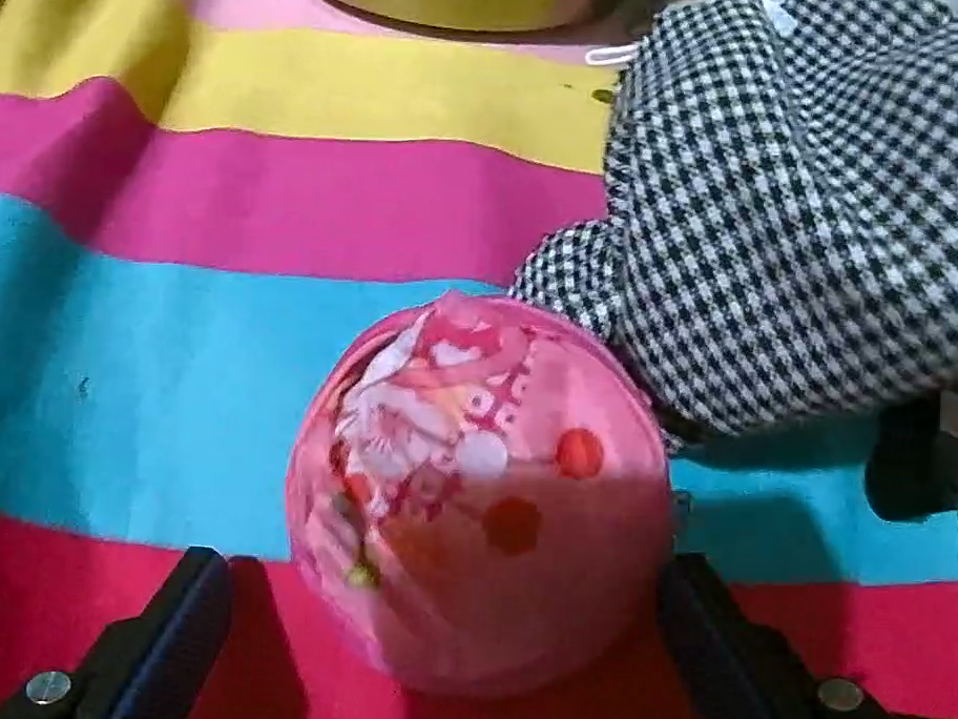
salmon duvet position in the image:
Not in this picture
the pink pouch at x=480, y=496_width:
0.069 m
